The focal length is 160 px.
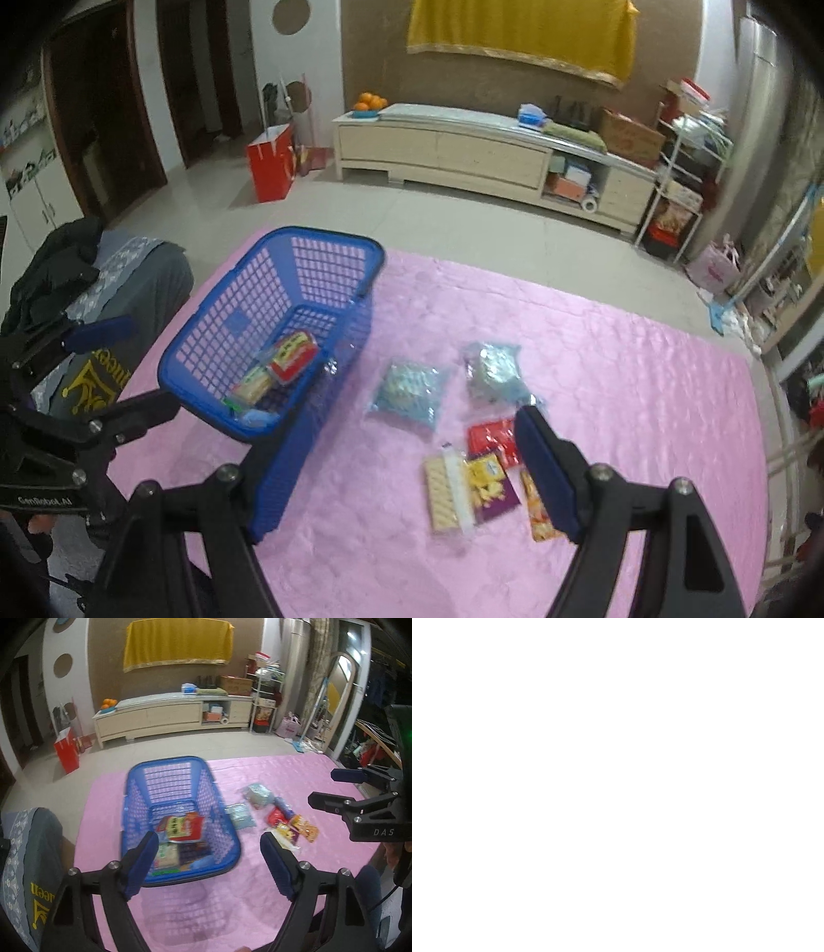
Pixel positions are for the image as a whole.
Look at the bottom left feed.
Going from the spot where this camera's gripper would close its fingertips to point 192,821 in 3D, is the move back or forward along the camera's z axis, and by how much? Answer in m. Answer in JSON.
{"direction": "forward", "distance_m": 0.174}

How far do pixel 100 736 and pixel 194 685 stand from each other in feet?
3.550

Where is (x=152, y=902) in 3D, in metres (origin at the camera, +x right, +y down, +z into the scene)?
(-0.107, 0.216, 0.232)

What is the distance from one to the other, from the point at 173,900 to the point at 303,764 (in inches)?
26.41

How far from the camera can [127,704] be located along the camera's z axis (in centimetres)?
116.2

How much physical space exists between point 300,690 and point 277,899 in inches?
82.41

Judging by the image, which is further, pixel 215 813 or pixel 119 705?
pixel 119 705

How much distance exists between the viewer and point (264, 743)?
1.554m

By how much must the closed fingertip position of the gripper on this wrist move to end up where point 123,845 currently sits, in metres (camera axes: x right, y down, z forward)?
(-0.123, 0.046, 0.065)

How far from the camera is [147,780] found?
13.69 inches

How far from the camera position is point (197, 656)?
3.880 ft

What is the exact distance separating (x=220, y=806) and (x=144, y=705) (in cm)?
137.1

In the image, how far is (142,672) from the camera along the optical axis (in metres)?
1.204

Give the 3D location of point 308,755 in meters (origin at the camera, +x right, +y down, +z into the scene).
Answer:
(0.496, -0.173, 0.654)

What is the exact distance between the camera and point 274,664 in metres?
1.255

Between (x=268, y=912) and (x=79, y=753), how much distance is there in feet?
6.472

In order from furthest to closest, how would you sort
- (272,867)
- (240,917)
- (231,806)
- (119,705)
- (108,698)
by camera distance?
1. (108,698)
2. (119,705)
3. (231,806)
4. (240,917)
5. (272,867)

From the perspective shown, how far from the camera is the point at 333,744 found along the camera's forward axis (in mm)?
1481

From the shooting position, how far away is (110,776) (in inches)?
18.35

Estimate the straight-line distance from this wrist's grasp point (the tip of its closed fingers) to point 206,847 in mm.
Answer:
203

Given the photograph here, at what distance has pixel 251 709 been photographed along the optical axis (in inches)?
61.35

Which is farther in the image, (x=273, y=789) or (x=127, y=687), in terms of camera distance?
(x=127, y=687)

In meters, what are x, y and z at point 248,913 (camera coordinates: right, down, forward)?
(0.077, 0.238, 0.228)

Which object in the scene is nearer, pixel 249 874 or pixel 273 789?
pixel 249 874

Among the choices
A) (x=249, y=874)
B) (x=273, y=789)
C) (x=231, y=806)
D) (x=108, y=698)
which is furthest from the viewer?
(x=108, y=698)

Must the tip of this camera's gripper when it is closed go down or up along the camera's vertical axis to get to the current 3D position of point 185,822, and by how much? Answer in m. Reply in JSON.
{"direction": "down", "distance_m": 0.030}

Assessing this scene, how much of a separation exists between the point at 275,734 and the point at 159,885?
2013 millimetres
